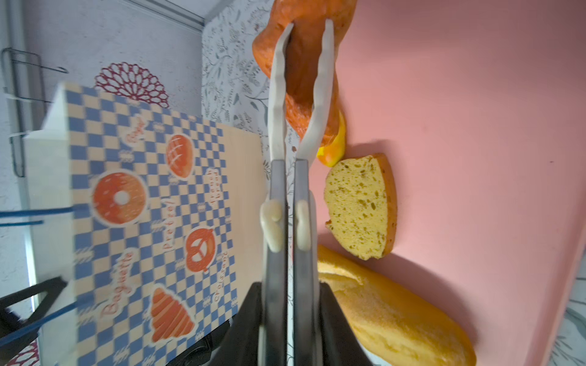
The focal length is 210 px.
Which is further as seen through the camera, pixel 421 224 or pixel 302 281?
pixel 421 224

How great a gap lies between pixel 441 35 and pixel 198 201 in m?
0.314

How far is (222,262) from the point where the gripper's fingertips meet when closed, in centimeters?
22.5

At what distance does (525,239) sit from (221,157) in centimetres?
34.0

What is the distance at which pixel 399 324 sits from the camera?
185mm

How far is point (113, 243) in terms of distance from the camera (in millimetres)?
193

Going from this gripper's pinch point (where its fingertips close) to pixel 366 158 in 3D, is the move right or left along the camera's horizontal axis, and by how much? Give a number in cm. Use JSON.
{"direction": "right", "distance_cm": 8.5}

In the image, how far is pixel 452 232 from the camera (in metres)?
0.193

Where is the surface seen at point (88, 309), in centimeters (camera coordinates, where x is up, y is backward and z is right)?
(-10.6, -17.6, -17.5)

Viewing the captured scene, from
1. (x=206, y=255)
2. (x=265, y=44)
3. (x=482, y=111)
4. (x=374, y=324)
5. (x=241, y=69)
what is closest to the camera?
(x=265, y=44)

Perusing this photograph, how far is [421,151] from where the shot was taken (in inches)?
8.22

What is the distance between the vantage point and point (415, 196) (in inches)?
8.45

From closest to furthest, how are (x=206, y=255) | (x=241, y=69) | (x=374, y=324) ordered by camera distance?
(x=374, y=324) → (x=206, y=255) → (x=241, y=69)

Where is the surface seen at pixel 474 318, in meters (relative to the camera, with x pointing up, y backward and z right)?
(-0.119, -0.185, 0.166)

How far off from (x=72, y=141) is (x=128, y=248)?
101 millimetres

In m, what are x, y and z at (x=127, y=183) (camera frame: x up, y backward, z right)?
(-0.005, -0.205, -0.164)

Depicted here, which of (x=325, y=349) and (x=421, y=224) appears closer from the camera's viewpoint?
(x=325, y=349)

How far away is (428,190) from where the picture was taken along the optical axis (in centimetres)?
20.5

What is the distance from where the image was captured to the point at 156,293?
0.217m

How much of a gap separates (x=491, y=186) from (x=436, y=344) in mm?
133

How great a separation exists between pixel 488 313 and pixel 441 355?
5.4 centimetres

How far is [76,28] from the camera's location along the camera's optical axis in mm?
482

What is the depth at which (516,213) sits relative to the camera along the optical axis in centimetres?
16.3

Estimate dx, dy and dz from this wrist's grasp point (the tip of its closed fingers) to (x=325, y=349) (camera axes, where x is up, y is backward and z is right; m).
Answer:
(0.005, 0.036, 0.011)

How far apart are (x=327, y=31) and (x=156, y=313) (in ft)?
0.930

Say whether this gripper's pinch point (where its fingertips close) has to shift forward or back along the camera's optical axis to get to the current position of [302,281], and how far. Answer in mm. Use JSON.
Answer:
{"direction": "back", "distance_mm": 22}
